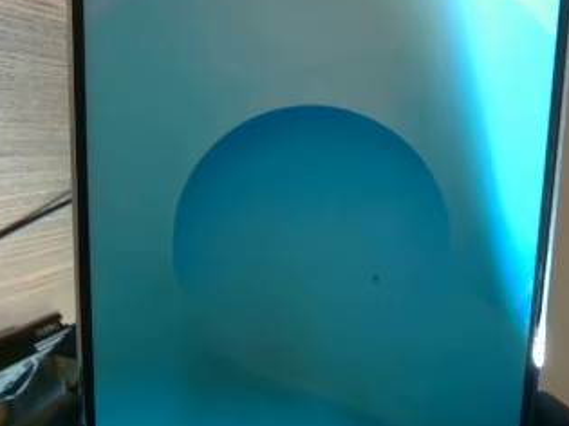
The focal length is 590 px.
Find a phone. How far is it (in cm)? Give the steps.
Pixel: (322, 53)
Opposite edges: (76, 225), (550, 225)
Apparent span = 550 − 76 = 474 px
True span ≈ 6.9 cm
Distance from the camera = focal length × true span ÷ apparent span = 590 × 6.9 ÷ 474 = 8.6 cm
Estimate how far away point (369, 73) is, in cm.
8.3
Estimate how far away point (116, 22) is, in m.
0.081
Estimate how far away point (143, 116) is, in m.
0.083
